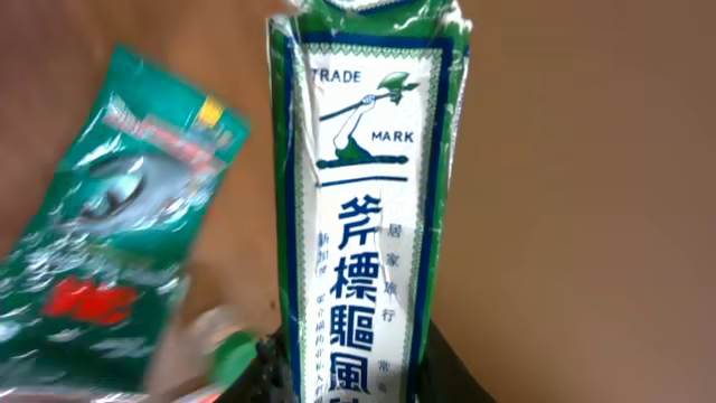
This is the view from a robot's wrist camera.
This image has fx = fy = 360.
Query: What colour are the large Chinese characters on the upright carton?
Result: blue
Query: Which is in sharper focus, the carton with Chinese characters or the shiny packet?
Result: the carton
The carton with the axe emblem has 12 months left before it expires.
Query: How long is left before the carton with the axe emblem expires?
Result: 12 months
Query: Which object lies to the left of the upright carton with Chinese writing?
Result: a shiny green packet
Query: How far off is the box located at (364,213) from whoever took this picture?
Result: Estimated at 0.064 metres.
